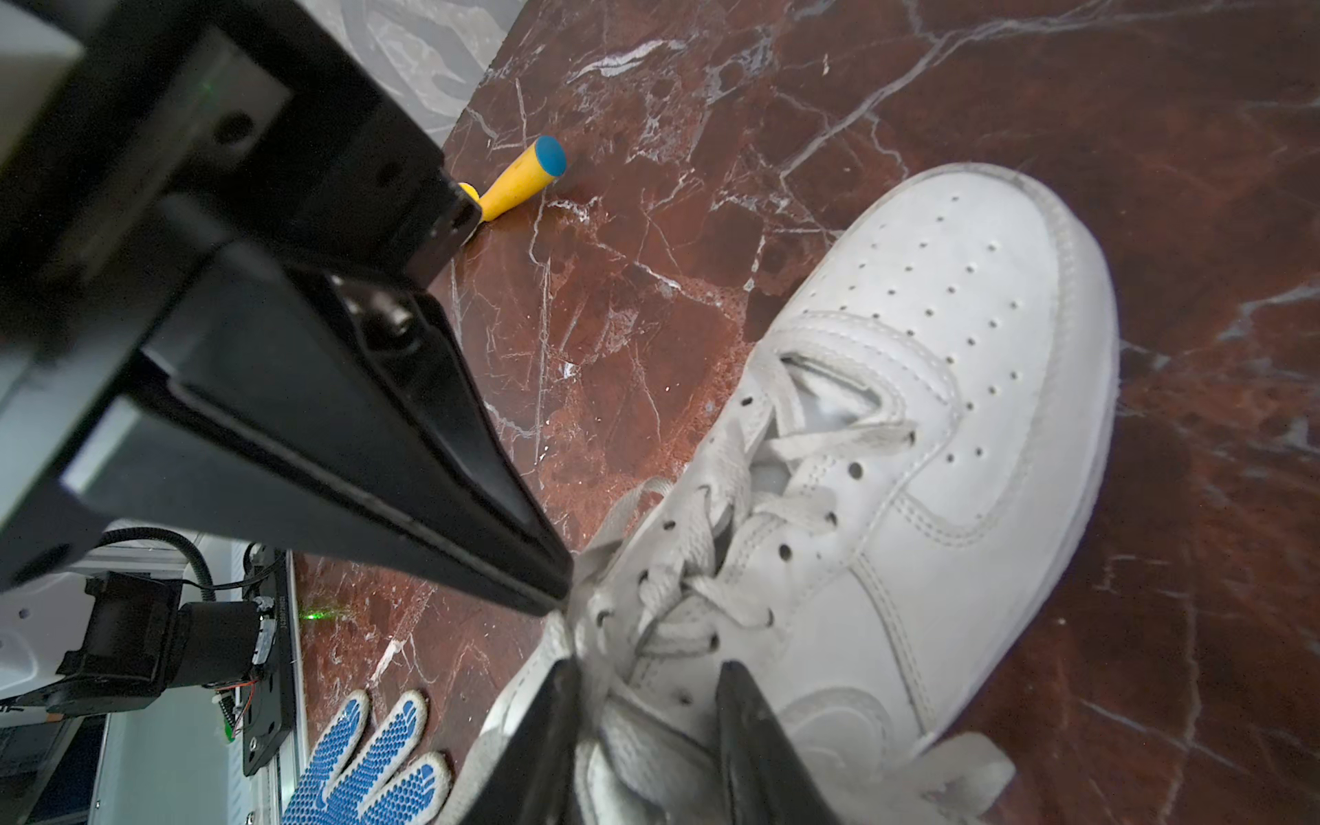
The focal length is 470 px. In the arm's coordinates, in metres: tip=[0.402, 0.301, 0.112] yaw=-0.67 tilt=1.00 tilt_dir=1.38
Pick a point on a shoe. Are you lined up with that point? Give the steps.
Shoe: at (854, 548)
Going straight down, the gripper lands at: (638, 682)
Offset right in the picture ~ 0.038 m
Offset up in the picture ~ 0.024 m
Picture right, in the arm's axes = (cos(yaw), sin(yaw)) = (cos(-0.67), sin(-0.67)) = (0.784, -0.621)
Picture up, in the arm's axes = (-sin(yaw), cos(yaw)) = (0.621, 0.784)
Move = offset right * picture right + offset up * picture up = 0.038 * (0.784, -0.621) + 0.024 * (0.621, 0.784) = (0.045, -0.005) m
New position = tip + move = (0.402, 0.301) + (0.045, -0.005) = (0.447, 0.296) m
Distance to move = sqrt(0.045**2 + (-0.005)**2) = 0.045 m
Lined up (within 0.02 m)? 0.045 >= 0.02, so no
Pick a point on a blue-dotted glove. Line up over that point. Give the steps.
Blue-dotted glove: at (336, 797)
Going straight down, the gripper lands at: (638, 682)
Offset right in the picture ~ -0.321 m
Offset up in the picture ~ -0.094 m
Picture right, in the arm's axes = (cos(yaw), sin(yaw)) = (cos(-0.67), sin(-0.67)) = (0.784, -0.621)
Picture up, in the arm's axes = (-sin(yaw), cos(yaw)) = (0.621, 0.784)
Move = offset right * picture right + offset up * picture up = -0.321 * (0.784, -0.621) + (-0.094) * (0.621, 0.784) = (-0.310, 0.126) m
New position = tip + move = (0.402, 0.301) + (-0.310, 0.126) = (0.092, 0.427) m
Distance to move = sqrt((-0.310)**2 + 0.126**2) = 0.335 m
Lined up before moving (within 0.02 m)? 0.335 >= 0.02, so no
